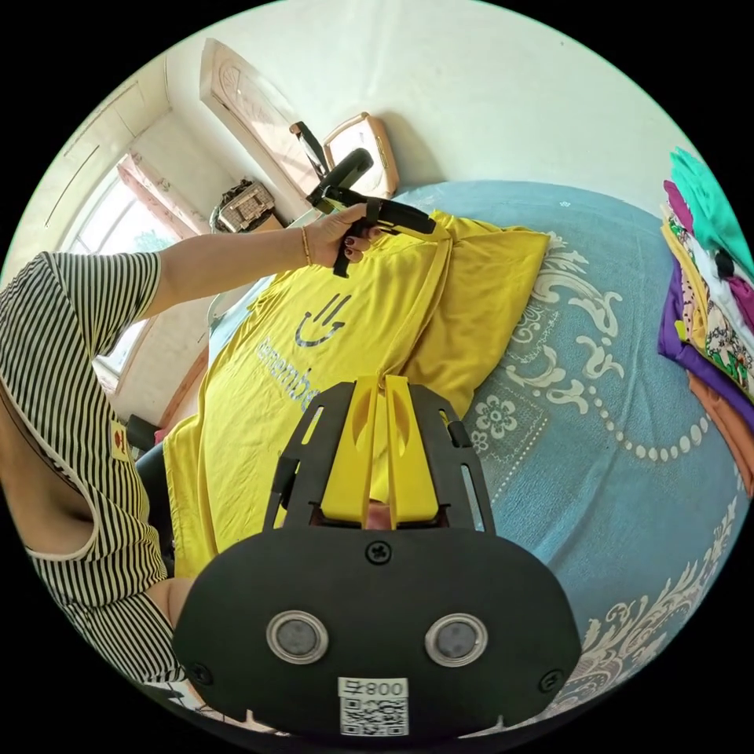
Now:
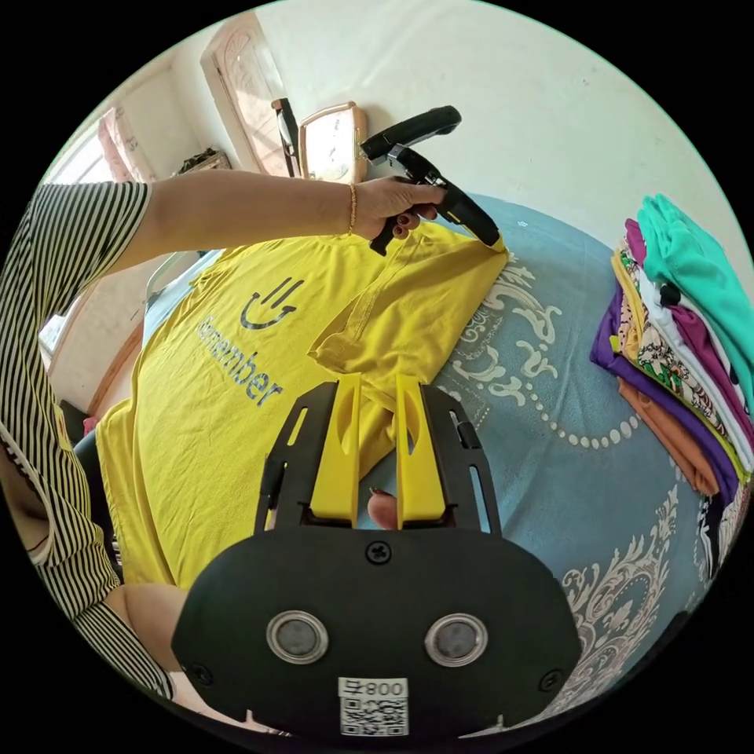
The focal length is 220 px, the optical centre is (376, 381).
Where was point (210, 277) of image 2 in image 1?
[265, 300]
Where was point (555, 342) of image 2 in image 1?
[619, 334]
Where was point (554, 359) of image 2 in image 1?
[619, 354]
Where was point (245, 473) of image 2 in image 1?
hidden
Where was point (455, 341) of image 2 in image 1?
[505, 343]
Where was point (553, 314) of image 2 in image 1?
[613, 301]
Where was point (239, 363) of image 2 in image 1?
[294, 380]
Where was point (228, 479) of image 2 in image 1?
hidden
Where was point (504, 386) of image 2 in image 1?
[564, 391]
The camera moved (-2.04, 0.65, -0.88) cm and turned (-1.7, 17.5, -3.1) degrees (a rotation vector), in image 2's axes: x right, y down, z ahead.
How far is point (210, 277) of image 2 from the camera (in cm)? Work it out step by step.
Same point in image 1: (265, 300)
Lens distortion: too large to triangulate
Estimated depth ≈ 47.3 cm
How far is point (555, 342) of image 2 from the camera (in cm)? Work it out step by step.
Same point in image 1: (619, 334)
Lens distortion: too large to triangulate
Estimated depth ≈ 21.7 cm
